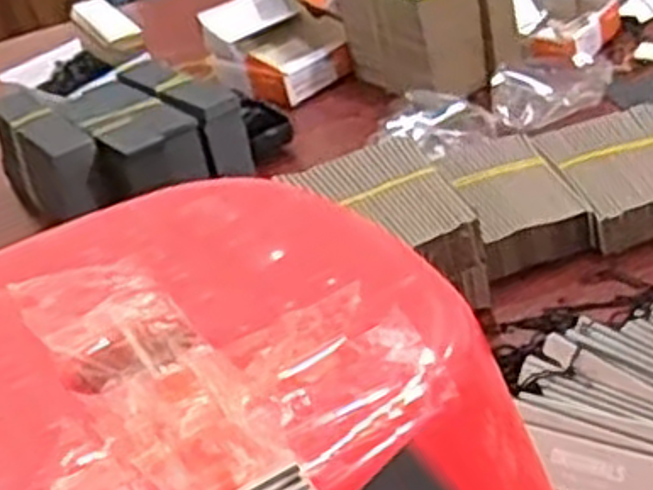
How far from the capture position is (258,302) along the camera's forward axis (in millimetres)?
362

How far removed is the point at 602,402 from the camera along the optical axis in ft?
1.814

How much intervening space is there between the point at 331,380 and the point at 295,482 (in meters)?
0.055

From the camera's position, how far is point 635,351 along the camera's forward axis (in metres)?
0.579

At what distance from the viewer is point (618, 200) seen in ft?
2.328

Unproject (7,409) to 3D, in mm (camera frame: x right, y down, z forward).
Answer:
(-93, 52, 345)

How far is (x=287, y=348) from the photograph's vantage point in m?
0.335

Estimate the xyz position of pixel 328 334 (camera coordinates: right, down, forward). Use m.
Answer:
(0.002, 0.029, 0.337)

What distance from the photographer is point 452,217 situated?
0.656 metres

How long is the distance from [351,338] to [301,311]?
0.028 meters

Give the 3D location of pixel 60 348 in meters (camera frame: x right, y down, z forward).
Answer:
(-0.082, 0.035, 0.364)

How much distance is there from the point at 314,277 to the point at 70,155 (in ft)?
1.696

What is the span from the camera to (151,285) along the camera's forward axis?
15.09 inches

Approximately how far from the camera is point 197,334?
13.90 inches

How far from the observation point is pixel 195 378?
0.326 meters
